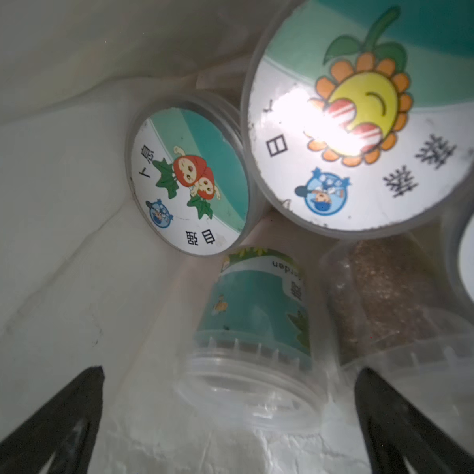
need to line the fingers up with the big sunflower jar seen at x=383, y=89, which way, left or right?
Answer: Right!
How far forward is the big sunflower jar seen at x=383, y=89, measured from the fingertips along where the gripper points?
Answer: Close to 3.1 centimetres.
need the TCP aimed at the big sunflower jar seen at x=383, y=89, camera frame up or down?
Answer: Up, as the camera sees it.
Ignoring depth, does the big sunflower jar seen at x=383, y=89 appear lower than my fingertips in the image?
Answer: No.
